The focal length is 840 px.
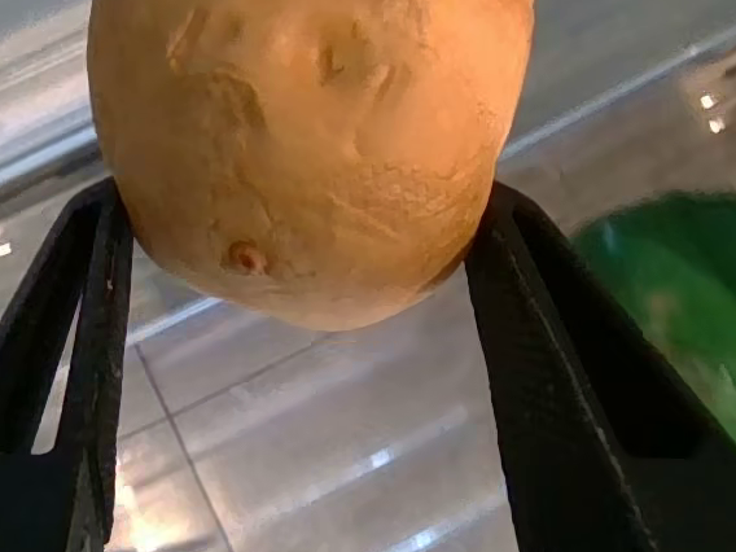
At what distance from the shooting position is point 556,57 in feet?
0.888

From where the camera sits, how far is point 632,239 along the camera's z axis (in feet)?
0.624

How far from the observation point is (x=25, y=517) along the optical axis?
0.065 meters

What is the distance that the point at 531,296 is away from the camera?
0.092 m

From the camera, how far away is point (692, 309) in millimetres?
178

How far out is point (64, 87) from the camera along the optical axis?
21.5cm

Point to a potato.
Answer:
(314, 66)
